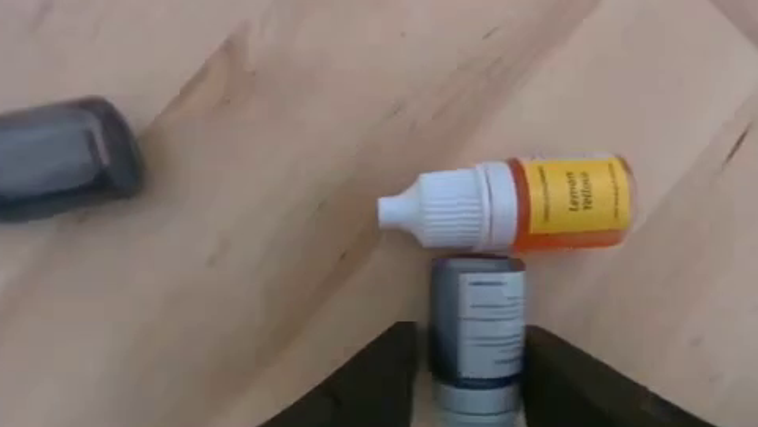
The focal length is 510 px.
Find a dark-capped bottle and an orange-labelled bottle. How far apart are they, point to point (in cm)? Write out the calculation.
Dark-capped bottle: at (30, 158), depth ≈ 8.1 cm
Orange-labelled bottle: at (535, 205), depth ≈ 8.8 cm
Difference in the image plane ≈ 8.2 cm
Depth difference = 8.8 - 8.1 = 0.7 cm
Straight-line distance = √(difference in the image plane² + depth difference²) = √(8.2² + 0.7²) = 8.2 cm
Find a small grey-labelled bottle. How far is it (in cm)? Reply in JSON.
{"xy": [478, 339], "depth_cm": 9.1}
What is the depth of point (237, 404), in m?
0.100
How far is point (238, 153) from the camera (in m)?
0.097
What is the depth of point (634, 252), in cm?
10.9
